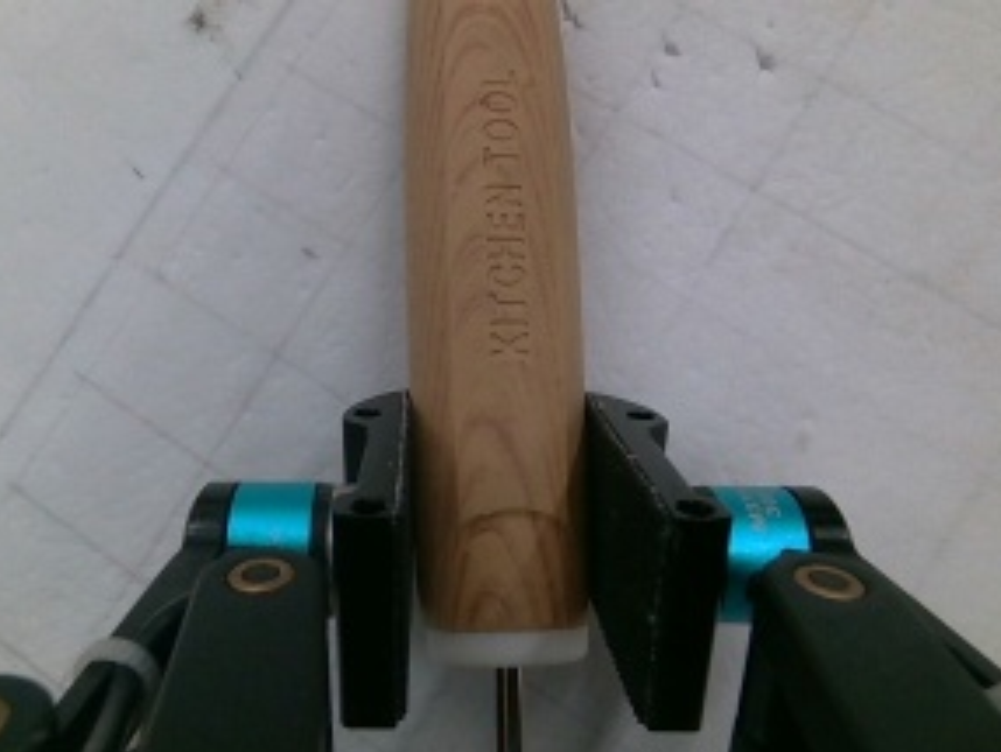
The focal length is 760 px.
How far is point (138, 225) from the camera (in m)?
0.119
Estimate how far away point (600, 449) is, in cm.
8.5
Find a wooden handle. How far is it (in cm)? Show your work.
Location: (491, 222)
Endpoints: (409, 317), (577, 314)
Size in the image = √((577 − 409)² + (317 − 314)²) = 168 px
Actual size ≈ 2.0 cm
Distance from the camera = focal length × actual size / size in the image = 760 × 2.0 / 168 = 9.0 cm
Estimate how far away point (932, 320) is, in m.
0.108
